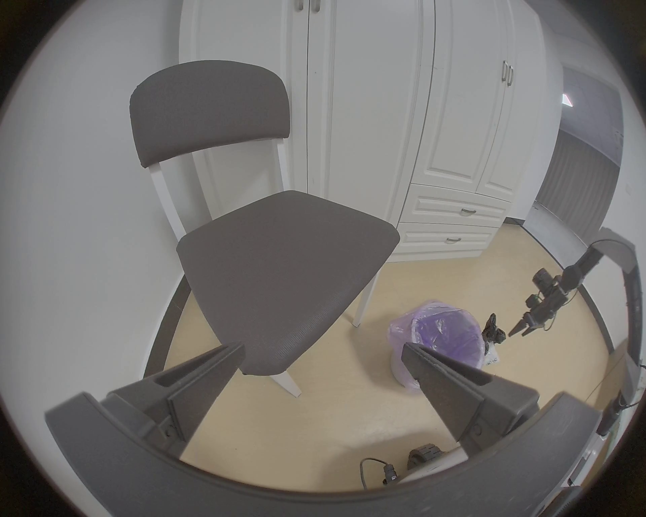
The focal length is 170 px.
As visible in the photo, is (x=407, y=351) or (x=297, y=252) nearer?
(x=407, y=351)

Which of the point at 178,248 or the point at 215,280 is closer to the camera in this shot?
the point at 215,280

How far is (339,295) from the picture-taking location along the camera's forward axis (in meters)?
0.233

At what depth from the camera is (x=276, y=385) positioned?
48.0cm

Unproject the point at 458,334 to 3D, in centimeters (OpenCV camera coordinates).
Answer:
(40.4, 22.5, 40.8)

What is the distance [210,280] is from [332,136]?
53.4cm

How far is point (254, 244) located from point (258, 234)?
30mm

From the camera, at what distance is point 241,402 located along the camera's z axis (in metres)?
0.423

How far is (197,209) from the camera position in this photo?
810 millimetres

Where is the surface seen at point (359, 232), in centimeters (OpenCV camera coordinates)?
(7.3, -5.4, 34.2)

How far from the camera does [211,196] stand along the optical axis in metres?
0.567

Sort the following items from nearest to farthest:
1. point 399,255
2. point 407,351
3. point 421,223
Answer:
point 407,351 < point 421,223 < point 399,255

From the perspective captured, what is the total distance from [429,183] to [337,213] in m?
0.501

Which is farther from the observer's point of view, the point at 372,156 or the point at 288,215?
the point at 372,156

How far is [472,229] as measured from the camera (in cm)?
79.4

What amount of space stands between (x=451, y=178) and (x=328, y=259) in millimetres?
716

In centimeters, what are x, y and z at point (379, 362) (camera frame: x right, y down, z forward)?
(20.2, 36.7, 54.2)

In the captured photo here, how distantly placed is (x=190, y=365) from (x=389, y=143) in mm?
695

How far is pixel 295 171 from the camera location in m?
0.555

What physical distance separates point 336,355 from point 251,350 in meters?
0.478

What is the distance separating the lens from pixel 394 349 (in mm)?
410

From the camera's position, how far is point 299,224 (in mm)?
357

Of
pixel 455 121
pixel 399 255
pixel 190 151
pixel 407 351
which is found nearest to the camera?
pixel 407 351
